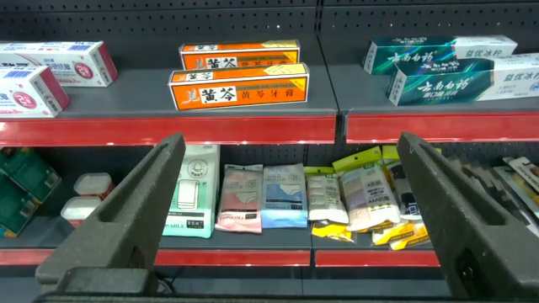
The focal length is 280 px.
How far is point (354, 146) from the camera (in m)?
0.797
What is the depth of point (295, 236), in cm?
70.4
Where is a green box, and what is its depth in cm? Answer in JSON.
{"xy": [23, 165], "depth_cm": 74.5}
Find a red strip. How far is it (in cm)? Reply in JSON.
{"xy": [493, 126], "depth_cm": 38.6}
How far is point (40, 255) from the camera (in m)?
0.715
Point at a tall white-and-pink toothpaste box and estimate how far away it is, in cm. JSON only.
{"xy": [34, 98], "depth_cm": 37.4}
